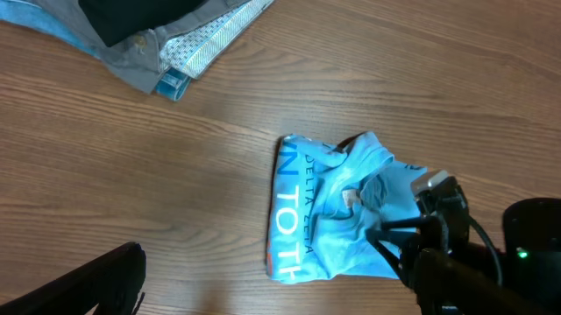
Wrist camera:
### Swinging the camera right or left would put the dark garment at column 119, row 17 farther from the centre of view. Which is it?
right

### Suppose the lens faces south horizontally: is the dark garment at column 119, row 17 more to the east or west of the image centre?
east

